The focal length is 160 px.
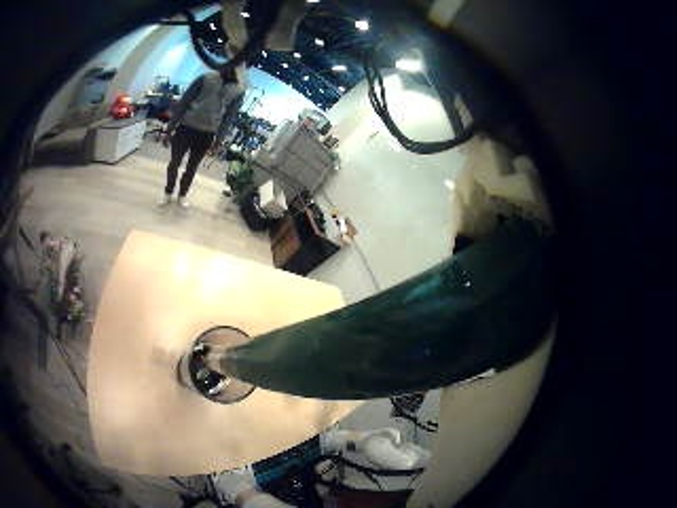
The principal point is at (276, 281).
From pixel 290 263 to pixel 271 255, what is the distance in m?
0.37

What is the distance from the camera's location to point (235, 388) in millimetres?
250

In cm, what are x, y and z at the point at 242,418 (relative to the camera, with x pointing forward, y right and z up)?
(36.0, -9.7, -39.5)

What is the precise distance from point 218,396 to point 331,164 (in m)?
2.53

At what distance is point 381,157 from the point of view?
1.32m

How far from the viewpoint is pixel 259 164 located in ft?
5.60

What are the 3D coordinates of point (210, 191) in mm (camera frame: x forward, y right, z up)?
(1967, -930, 1285)

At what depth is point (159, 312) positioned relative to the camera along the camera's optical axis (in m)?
0.38

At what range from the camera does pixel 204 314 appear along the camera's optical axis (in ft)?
1.52

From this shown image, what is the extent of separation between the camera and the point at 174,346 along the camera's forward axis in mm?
366

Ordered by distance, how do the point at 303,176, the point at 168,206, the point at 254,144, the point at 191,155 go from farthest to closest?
the point at 254,144 → the point at 303,176 → the point at 168,206 → the point at 191,155

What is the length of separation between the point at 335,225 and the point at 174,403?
1.72 metres

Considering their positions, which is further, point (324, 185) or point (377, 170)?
point (324, 185)

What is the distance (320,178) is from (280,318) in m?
2.17

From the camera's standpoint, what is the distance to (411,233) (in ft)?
3.53

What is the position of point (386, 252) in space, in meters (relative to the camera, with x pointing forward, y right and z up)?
(1.266, 1.017, 0.265)

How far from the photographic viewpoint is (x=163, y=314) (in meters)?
0.39

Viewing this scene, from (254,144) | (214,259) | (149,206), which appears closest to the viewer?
(214,259)

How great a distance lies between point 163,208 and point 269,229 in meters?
1.42

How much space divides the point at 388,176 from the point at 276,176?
1.39 m

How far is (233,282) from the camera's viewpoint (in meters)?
0.59

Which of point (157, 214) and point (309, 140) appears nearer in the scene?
point (157, 214)

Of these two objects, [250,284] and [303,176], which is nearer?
[250,284]
